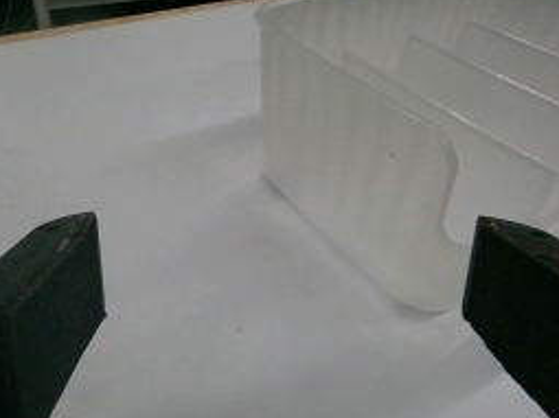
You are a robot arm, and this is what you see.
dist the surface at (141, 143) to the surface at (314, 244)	12.5 centimeters
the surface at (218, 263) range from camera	22.1 centimeters
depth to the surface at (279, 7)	22.9 centimeters
